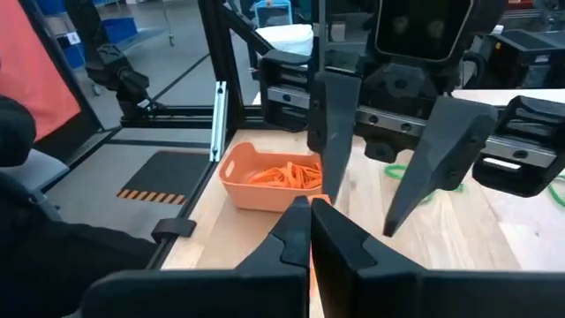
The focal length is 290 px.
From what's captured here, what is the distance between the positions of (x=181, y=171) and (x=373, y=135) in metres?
1.731

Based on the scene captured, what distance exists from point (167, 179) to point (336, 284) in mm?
1816

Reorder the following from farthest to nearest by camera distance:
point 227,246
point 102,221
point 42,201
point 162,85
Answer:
1. point 162,85
2. point 102,221
3. point 42,201
4. point 227,246

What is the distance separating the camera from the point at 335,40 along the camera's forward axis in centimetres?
258.9

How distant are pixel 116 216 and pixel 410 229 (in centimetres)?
158.2

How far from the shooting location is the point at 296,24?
222.6 cm

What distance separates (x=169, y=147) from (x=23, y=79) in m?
0.881

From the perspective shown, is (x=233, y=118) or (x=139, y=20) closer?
(x=233, y=118)

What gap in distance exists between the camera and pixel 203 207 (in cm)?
43.3

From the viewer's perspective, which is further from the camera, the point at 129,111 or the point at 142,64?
the point at 142,64

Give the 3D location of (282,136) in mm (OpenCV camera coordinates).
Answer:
(-1, -47, 567)

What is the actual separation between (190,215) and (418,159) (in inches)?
14.07

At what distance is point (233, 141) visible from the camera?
0.568 metres

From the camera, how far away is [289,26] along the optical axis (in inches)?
86.35

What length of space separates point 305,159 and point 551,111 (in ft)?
1.054

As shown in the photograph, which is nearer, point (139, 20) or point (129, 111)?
point (129, 111)

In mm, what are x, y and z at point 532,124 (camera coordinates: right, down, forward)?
(136, -19, 155)

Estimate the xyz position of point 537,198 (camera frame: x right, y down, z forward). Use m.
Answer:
(0.348, 0.052, 0.389)

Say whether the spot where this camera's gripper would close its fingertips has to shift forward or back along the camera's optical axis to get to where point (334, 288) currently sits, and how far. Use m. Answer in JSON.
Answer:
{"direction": "back", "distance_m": 0.035}

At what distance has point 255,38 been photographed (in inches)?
19.13

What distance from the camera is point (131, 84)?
0.589 meters

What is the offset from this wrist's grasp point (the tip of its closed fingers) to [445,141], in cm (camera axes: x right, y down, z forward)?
(7.2, -2.8, 3.6)

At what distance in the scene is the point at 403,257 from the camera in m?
0.065

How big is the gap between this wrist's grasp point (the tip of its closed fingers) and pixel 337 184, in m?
0.033

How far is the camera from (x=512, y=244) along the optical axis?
338 mm

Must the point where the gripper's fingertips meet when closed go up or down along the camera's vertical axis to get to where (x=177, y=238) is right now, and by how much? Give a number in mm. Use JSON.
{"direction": "down", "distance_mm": 87}

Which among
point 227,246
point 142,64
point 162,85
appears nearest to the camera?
point 227,246
